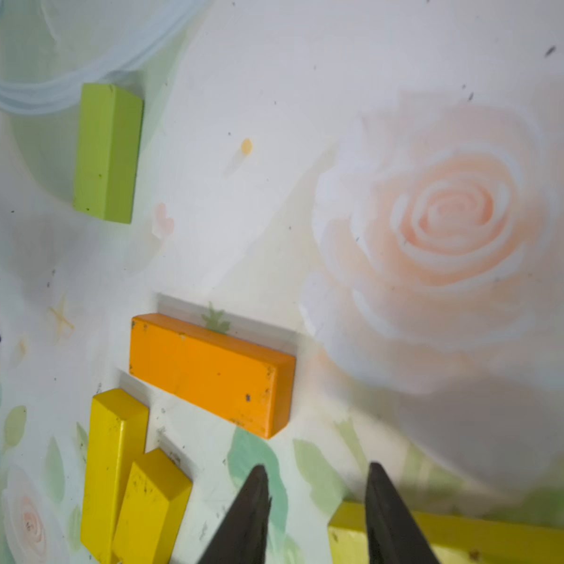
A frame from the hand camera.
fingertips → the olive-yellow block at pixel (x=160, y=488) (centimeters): 10.7
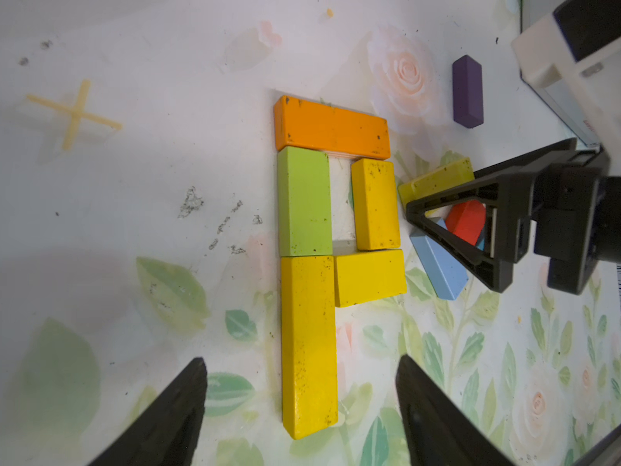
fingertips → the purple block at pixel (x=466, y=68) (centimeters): 30.2
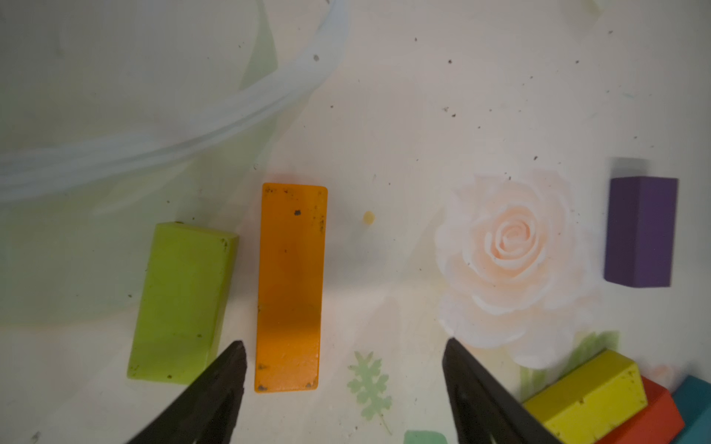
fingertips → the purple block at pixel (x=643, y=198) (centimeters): 18.9
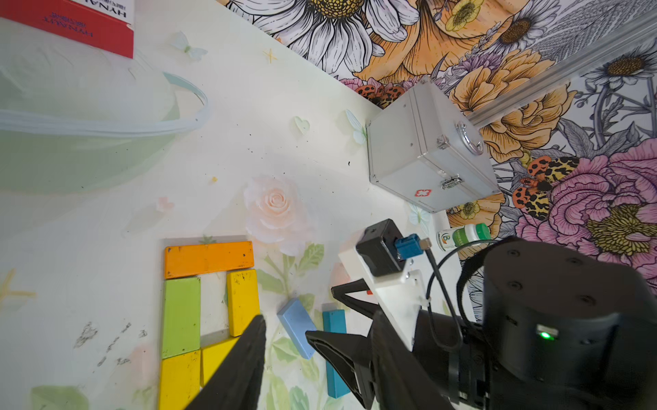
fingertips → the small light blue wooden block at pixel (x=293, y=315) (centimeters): 20.1
